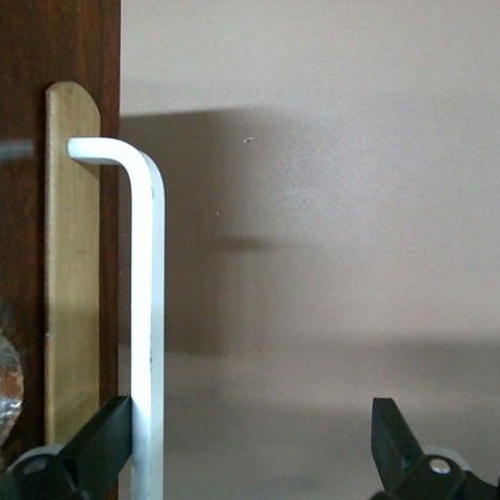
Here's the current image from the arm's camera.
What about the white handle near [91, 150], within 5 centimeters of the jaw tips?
No.
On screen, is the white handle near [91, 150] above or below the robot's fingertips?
Above.
